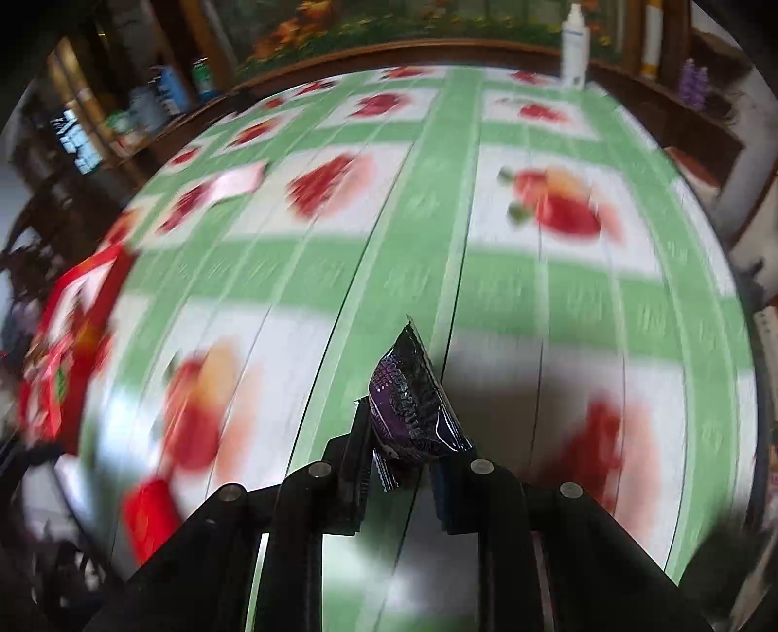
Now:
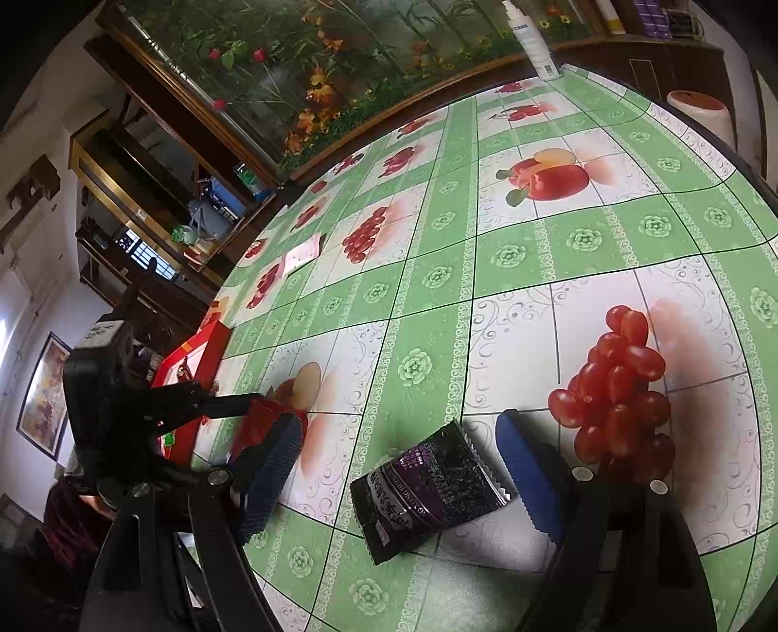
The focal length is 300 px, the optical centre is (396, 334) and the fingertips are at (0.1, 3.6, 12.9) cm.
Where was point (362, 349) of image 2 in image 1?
[299, 346]
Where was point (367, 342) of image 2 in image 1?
[306, 339]
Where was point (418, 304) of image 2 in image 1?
[378, 309]
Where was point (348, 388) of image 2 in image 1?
[277, 396]
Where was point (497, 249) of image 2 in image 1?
[488, 272]
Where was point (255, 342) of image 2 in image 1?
[161, 281]
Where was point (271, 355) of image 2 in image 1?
[179, 307]
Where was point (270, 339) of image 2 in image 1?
[180, 284]
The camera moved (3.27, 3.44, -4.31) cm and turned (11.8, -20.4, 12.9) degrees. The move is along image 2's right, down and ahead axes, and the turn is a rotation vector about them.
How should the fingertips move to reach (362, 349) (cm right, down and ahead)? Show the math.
Match in image 1: (299, 346)
Lens distortion: small
With the camera's turn undone = (299, 346) rotated by (-11.8, 20.4, -12.9) degrees = (419, 417)
Parallax in y = 417 - 349 = 68 px
Pixels from centre = 417 - 334 = 83 px
Depth = (focal length * move down - pixels from centre * move ahead) / parallax = (300 * 3.44 - 83 * (-4.31)) / 68 = (1032 - (-357.73)) / 68 = 1389.73 / 68 = 20.4 cm
Right of the camera = (x - centre x) * depth / focal length = (362 - 396) * 20.4 / 300 = -2.3 cm
Down from the camera = (y - centre y) * depth / focal length = (349 - 334) * 20.4 / 300 = 1.0 cm
Offset = (right, down, depth) - fingertips = (-2.3, 1.0, 20.4) - (0.1, 3.6, 12.9) = (-2.4, -2.6, 7.5) cm
Between the fingers? no
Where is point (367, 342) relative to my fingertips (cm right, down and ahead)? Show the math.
Match in image 1: (306, 339)
Lens distortion: small
With the camera's turn undone = (306, 339) rotated by (-11.8, 20.4, -12.9) degrees = (424, 409)
Parallax in y = 409 - 342 = 67 px
Pixels from centre = 409 - 334 = 75 px
Depth = (focal length * move down - pixels from centre * move ahead) / parallax = (300 * 3.44 - 75 * (-4.31)) / 67 = (1032 - (-323.25)) / 67 = 1355.25 / 67 = 20.2 cm
Right of the camera = (x - centre x) * depth / focal length = (367 - 396) * 20.2 / 300 = -2.0 cm
Down from the camera = (y - centre y) * depth / focal length = (342 - 334) * 20.2 / 300 = 0.5 cm
Offset = (right, down, depth) - fingertips = (-2.0, 0.5, 20.2) - (0.1, 3.6, 12.9) = (-2.1, -3.1, 7.3) cm
Between the fingers? no
